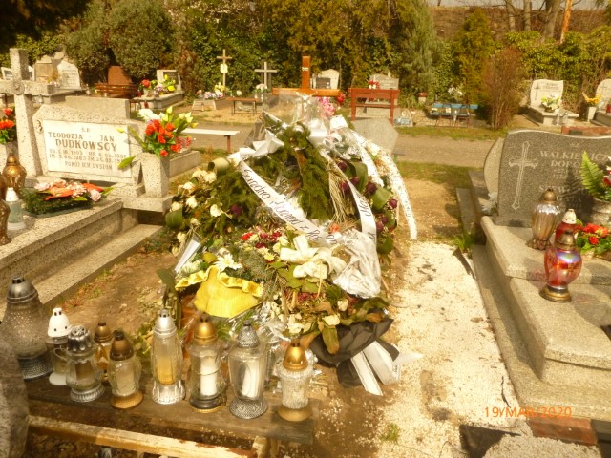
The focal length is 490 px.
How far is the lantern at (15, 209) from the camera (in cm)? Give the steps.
Opposite edges: (12, 187), (16, 231)
Real span ~ 26.0 cm
Span in pixels = sqrt((16 - 12)**2 + (231 - 187)**2) = 44 px
Distance from the camera = focal length * real span / span in pixels = 490 * 26.0 / 44 = 289.5 cm
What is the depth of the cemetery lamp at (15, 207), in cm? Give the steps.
Opposite edges: (13, 187), (16, 231)
Real span ~ 26.2 cm
Span in pixels = sqrt((16 - 13)**2 + (231 - 187)**2) = 44 px
Distance from the camera = focal length * real span / span in pixels = 490 * 26.2 / 44 = 291.8 cm
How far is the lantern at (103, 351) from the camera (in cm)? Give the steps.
Opposite edges: (110, 328), (103, 379)
Real span ~ 17.3 cm
Span in pixels = sqrt((110 - 103)**2 + (379 - 328)**2) = 51 px
Distance from the camera = focal length * real span / span in pixels = 490 * 17.3 / 51 = 166.2 cm
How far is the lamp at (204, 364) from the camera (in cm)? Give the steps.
Opposite edges: (206, 316), (206, 412)
Real span ~ 28.7 cm
Span in pixels = 412 - 316 = 96 px
Distance from the camera = focal length * real span / span in pixels = 490 * 28.7 / 96 = 146.5 cm
